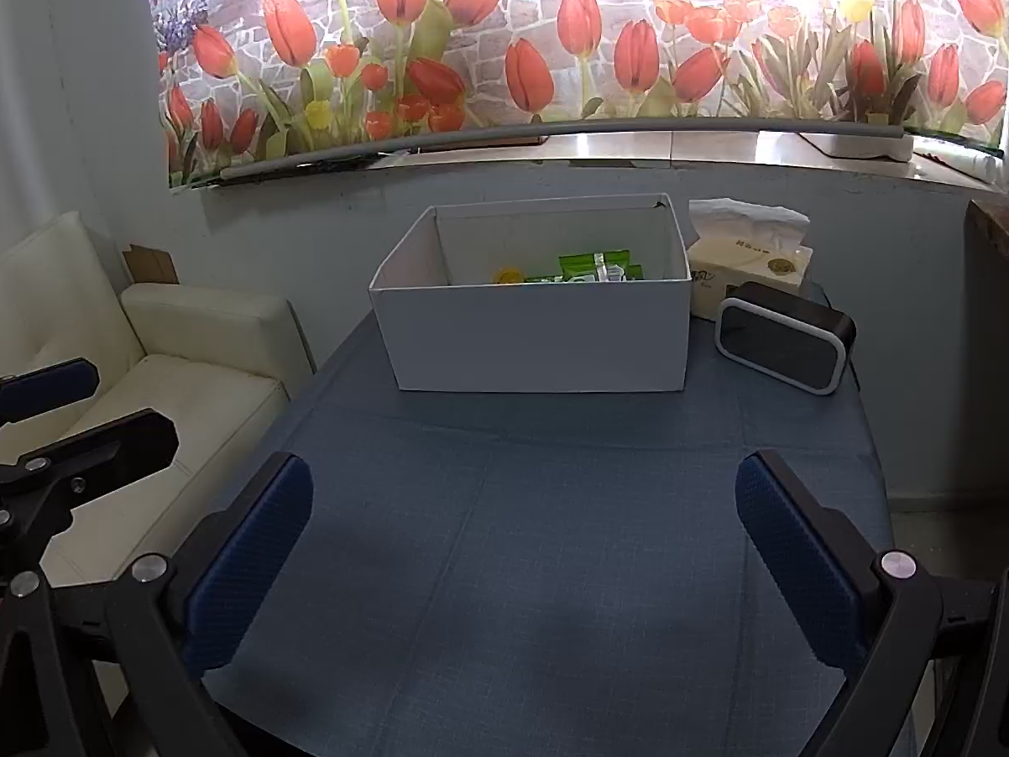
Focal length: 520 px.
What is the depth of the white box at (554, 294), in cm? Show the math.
Physical size ≈ 27.7 cm
Edge pixels: (370, 298), (690, 292)
Size in pixels = √((690 - 370)² + (298 - 292)²) = 320 px
Distance = focal length · physical size / size in pixels = 520 · 27.7 / 320 = 45.0 cm
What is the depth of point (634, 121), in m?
0.641
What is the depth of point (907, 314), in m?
0.638
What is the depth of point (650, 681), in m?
0.246
